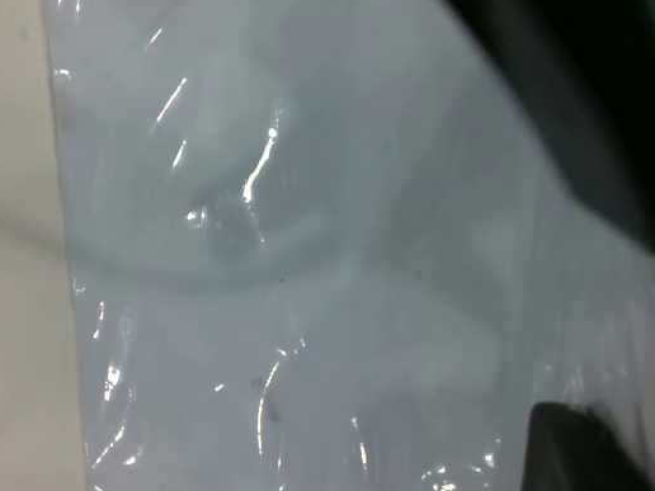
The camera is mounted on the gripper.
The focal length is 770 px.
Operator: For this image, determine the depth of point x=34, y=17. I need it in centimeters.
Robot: about 27.3cm
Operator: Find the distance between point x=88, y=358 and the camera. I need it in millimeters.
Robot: about 241mm
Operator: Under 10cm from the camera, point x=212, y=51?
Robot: no
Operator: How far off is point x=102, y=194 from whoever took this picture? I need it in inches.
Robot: about 9.8in
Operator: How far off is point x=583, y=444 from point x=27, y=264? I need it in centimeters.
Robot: about 19.6cm
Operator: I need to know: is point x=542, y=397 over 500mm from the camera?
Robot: no
